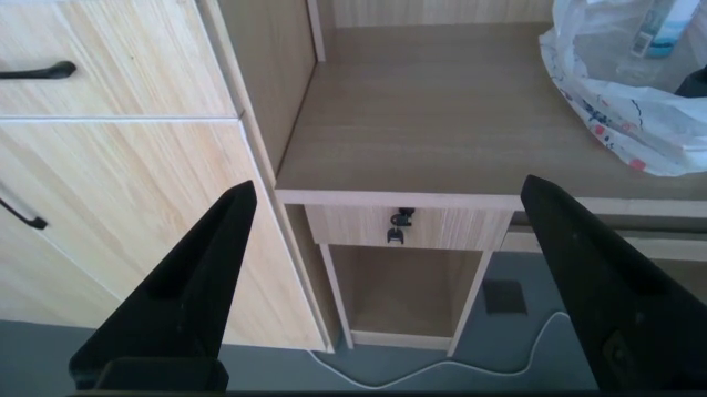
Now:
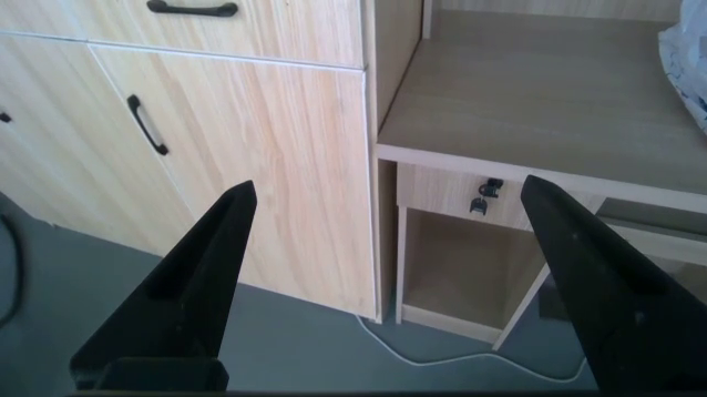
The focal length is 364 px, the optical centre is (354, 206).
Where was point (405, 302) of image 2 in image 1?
[352, 328]
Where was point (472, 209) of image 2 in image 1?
[389, 238]
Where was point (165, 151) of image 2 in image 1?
[43, 224]
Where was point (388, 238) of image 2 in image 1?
[319, 272]
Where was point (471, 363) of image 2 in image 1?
[429, 375]
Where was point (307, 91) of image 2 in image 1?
[184, 145]
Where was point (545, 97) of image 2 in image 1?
[445, 111]
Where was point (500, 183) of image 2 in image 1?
[411, 211]
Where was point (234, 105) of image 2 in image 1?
[107, 169]
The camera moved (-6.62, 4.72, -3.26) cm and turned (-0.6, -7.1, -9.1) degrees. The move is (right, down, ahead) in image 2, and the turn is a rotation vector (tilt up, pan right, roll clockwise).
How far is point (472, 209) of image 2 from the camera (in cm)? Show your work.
In image 1: (389, 238)
Lens distortion: small
With the camera's turn undone = (389, 238) rotated by (0.6, 7.1, 9.1) degrees = (430, 244)
Parallax in x = 430 − 472 = -42 px
Pixels from centre = 430 − 354 = 76 px
Depth = (focal length × move right − pixels from centre × move ahead) / parallax = (364 × (-6.62) − 76 × (-3.26)) / (-42) = (-2409.68 − (-247.76)) / (-42) = -2161.92 / (-42) = 51.5 cm
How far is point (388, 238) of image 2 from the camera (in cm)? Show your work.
In image 1: (319, 272)
Lens distortion: small
With the camera's turn undone = (319, 272) rotated by (0.6, 7.1, 9.1) degrees = (354, 265)
Parallax in x = 354 − 388 = -34 px
Pixels from centre = 354 − 354 = 0 px
Depth = (focal length × move right − pixels from centre × move ahead) / parallax = (364 × (-6.62) − 0 × (-3.26)) / (-34) = (-2409.68 − 0) / (-34) = -2409.68 / (-34) = 70.9 cm
